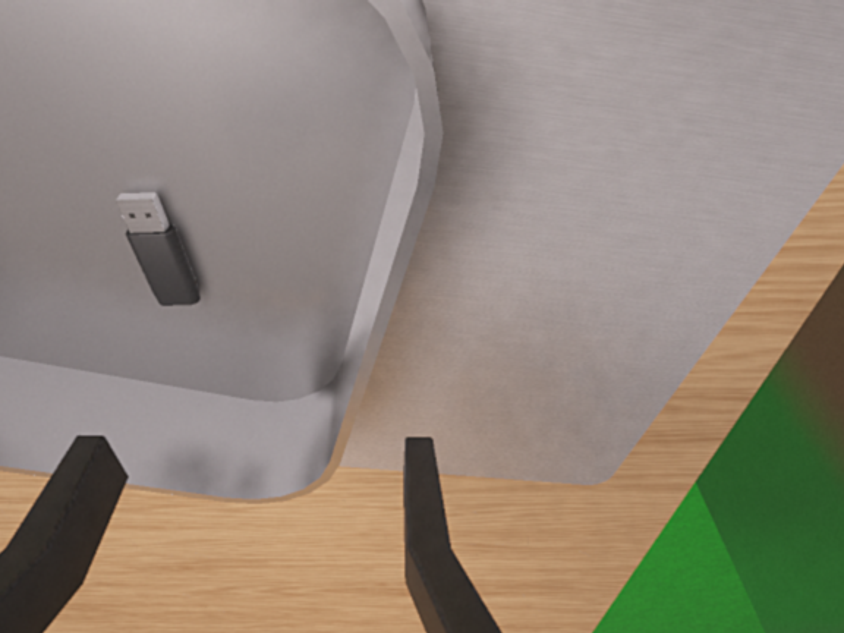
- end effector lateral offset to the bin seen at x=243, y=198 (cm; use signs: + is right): -1.9
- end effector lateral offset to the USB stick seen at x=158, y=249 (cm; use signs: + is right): -4.9
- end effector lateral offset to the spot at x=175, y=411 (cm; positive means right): -6.5
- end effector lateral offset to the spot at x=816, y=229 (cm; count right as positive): +17.8
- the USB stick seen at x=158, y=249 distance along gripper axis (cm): 8.4
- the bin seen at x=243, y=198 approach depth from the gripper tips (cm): 9.0
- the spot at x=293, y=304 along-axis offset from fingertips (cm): 9.0
